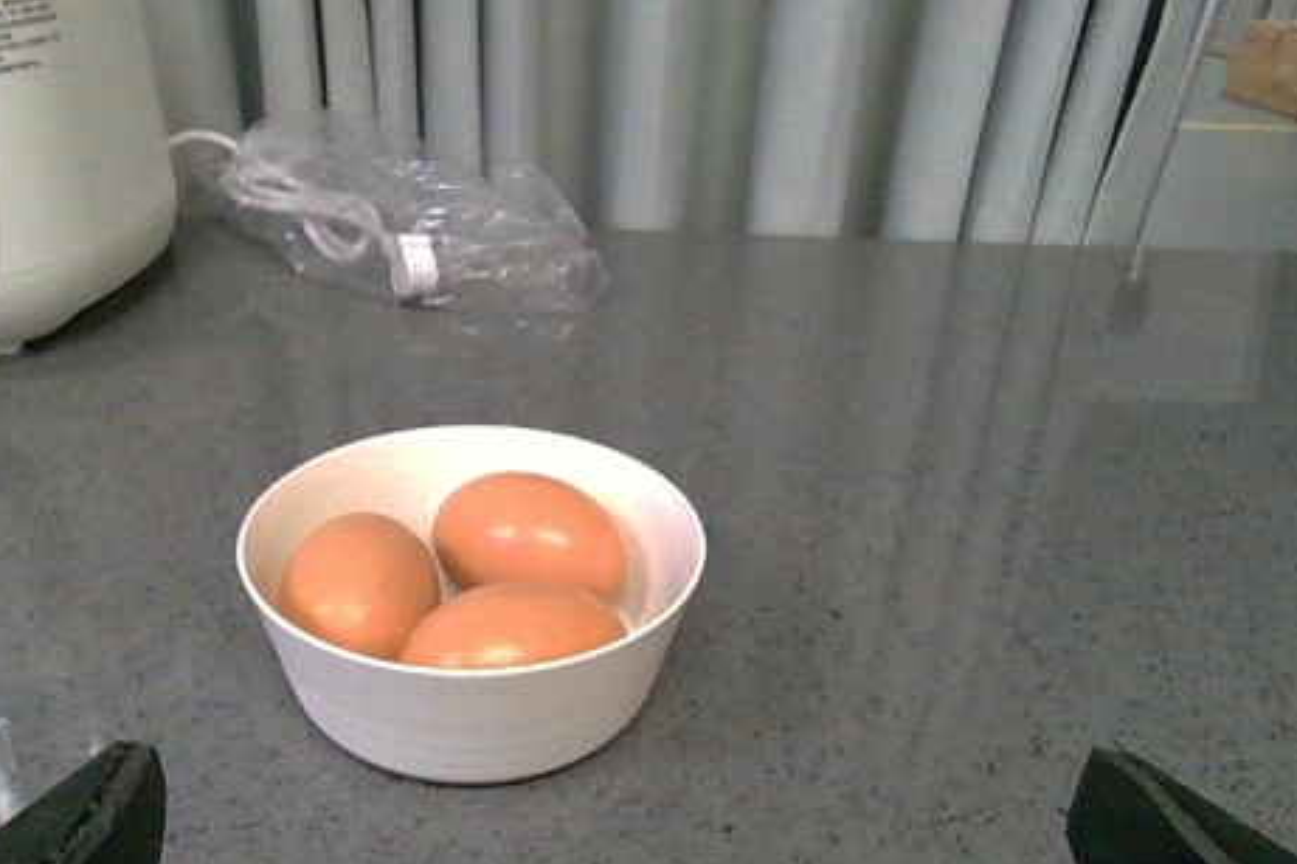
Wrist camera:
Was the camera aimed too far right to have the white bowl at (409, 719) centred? yes
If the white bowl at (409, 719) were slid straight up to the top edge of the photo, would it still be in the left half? yes
